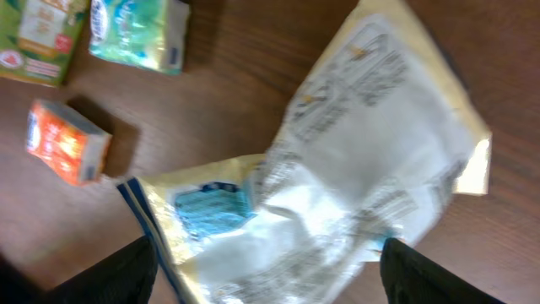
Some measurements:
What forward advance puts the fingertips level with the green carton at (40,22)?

Roughly 0.177 m ahead of the tips.

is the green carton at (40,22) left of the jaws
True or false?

true

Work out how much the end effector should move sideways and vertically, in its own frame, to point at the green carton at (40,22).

It's 0.191 m left and 0.075 m up.

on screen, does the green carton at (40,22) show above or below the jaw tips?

The green carton at (40,22) appears above the jaw tips in the 2D image.

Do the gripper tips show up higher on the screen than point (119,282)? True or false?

True.

